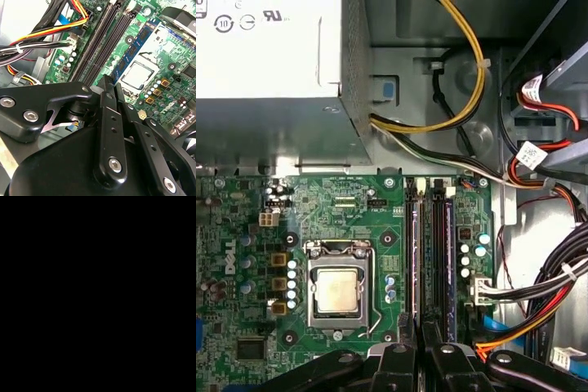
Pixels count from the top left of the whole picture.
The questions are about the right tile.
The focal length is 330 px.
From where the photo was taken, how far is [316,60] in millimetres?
112

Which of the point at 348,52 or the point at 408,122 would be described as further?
the point at 408,122

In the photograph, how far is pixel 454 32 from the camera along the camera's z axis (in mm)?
247

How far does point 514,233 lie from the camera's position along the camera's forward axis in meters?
0.261

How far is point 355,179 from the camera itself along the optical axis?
0.253m

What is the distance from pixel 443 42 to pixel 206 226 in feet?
0.782

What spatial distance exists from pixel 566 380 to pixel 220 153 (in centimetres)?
21.6

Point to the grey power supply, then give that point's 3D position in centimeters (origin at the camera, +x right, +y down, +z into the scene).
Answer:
(235, 74), at (-5.4, -4.2, 11.3)

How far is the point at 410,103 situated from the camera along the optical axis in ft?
0.875

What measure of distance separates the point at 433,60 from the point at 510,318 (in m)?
0.218

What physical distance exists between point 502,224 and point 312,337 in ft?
0.562

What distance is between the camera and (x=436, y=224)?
0.793 feet

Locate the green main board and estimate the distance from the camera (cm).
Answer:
(342, 216), 25.1 cm

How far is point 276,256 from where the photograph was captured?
0.243 meters

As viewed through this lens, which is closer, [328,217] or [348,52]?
[348,52]

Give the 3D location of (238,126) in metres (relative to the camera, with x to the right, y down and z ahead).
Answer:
(-0.070, -0.032, 0.149)

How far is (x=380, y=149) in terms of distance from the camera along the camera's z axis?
0.264m

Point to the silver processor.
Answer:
(337, 291)

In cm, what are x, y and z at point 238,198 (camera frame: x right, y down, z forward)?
(-11.9, 0.2, 25.3)

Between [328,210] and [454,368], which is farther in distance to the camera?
[328,210]
